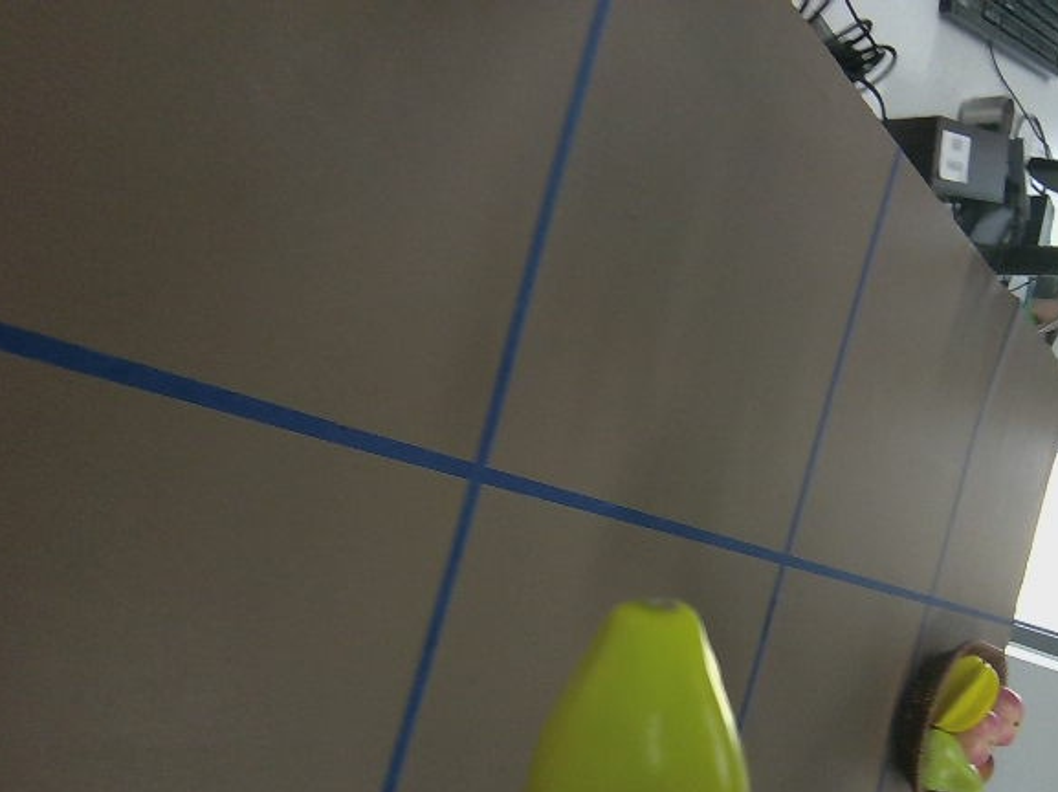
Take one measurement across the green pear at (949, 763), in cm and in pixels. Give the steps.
True size ≈ 6.6 cm
Edge pixels: (922, 757), (976, 769)
Apparent size = √((976 - 922)² + (769 - 757)²) = 55 px
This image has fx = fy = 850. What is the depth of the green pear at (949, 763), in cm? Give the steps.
Distance = focal length × true size / apparent size = 850 × 6.6 / 55 = 102.0 cm
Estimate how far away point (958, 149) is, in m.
0.979
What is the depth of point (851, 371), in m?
0.800
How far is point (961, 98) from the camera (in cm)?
110.2
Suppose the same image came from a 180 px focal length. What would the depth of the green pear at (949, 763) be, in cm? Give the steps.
Distance = focal length × true size / apparent size = 180 × 6.6 / 55 = 21.6 cm
